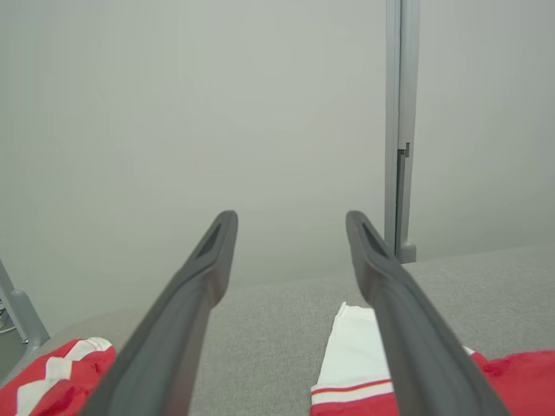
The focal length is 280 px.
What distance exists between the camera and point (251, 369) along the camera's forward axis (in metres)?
0.303

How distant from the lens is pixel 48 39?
0.561 metres

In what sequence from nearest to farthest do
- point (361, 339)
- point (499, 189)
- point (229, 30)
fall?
point (361, 339), point (229, 30), point (499, 189)

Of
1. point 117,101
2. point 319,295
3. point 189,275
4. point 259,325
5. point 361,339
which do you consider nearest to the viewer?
point 189,275

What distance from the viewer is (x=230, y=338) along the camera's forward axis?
1.152ft

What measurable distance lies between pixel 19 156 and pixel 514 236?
4.100ft

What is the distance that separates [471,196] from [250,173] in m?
0.563

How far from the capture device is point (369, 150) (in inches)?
25.08

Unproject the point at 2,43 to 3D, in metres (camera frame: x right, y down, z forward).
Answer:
(-0.552, -0.330, 0.563)

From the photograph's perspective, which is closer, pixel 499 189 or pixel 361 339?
pixel 361 339

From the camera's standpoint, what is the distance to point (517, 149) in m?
0.635

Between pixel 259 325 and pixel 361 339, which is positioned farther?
pixel 259 325

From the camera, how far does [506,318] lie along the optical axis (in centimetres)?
30.1

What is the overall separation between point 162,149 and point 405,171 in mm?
567

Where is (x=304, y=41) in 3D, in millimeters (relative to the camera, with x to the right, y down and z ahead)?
(54, -338, 557)

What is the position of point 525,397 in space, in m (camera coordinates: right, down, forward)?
(0.210, 0.162, 0.217)

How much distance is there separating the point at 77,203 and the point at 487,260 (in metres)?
0.849

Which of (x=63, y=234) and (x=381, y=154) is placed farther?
(x=63, y=234)

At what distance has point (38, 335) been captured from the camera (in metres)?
0.839

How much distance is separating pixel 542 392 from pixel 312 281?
0.290 m

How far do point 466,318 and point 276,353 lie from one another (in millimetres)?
224

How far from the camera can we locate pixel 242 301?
42.6 cm

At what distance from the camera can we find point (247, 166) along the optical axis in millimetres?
653
